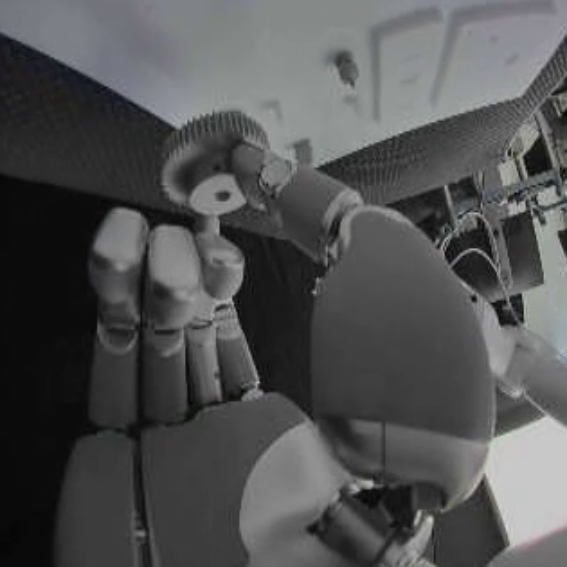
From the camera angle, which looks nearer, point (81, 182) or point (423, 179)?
point (81, 182)

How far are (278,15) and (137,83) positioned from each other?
0.095 meters

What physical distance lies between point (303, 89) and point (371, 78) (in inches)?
2.35

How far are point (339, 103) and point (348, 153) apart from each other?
0.113 m

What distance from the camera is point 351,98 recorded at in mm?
188

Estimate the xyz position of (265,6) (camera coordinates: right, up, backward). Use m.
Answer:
(-0.007, 0.119, -0.096)

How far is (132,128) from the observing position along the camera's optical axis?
154 millimetres

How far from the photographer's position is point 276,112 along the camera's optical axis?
0.188 metres

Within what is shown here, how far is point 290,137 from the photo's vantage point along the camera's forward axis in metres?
0.230

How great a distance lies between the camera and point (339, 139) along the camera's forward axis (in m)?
0.257

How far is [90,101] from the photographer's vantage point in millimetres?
112

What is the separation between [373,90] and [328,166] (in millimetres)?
144

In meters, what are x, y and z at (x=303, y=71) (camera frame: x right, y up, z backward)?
(0.017, 0.123, -0.148)

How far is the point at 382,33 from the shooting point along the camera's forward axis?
0.120 meters

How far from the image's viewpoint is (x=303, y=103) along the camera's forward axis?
0.184m

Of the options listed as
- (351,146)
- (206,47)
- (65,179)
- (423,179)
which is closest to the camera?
(206,47)

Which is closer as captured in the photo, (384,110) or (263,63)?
(263,63)
